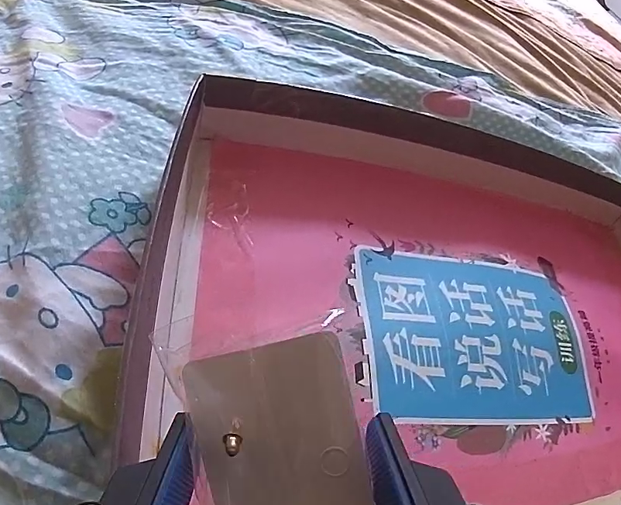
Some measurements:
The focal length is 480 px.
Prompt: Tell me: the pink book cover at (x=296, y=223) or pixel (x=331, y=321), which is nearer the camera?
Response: pixel (x=331, y=321)

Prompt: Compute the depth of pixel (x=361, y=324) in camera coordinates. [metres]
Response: 0.189 m

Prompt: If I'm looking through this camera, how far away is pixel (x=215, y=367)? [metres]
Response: 0.108 m

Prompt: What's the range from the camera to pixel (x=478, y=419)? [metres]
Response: 0.175 m

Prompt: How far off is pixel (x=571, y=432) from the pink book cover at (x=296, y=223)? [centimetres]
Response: 16.0 cm

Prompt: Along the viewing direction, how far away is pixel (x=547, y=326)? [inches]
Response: 8.5 in

